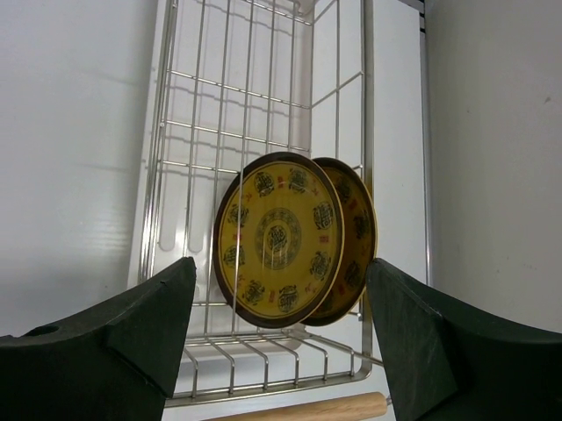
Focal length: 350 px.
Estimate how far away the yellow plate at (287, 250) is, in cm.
30.4
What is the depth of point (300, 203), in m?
0.299
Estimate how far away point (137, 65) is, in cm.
35.3
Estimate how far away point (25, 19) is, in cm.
31.2
